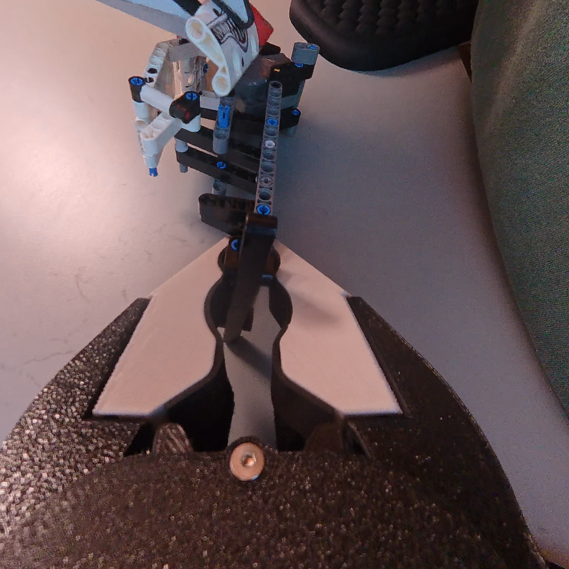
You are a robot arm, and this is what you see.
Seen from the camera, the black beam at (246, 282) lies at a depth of 9.7 centimeters.
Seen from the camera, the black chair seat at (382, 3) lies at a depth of 26.3 centimeters.
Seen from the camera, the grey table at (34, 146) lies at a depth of 19.4 centimeters.
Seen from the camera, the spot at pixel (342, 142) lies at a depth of 22.6 centimeters.
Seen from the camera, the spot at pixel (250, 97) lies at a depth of 15.2 centimeters.
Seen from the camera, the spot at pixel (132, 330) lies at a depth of 8.1 centimeters.
